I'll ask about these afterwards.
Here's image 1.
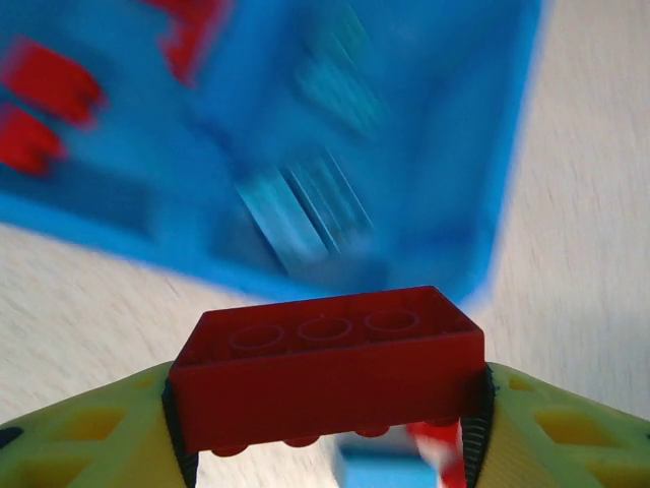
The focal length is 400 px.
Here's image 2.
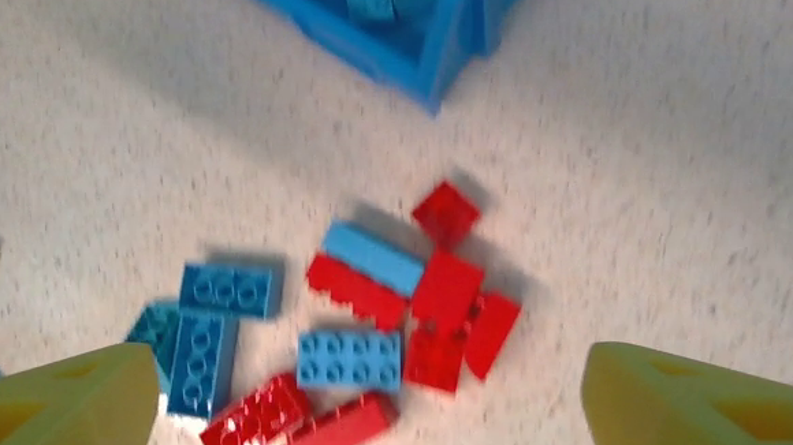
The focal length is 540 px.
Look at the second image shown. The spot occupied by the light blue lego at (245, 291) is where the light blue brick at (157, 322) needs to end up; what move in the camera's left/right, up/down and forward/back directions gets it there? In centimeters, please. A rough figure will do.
right: 6 cm; up: 2 cm; back: 1 cm
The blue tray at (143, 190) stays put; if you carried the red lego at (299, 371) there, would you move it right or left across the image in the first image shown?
left
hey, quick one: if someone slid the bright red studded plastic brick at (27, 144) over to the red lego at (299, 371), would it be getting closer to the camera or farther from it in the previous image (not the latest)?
closer
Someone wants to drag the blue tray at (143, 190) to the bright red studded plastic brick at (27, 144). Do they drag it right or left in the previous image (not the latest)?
left
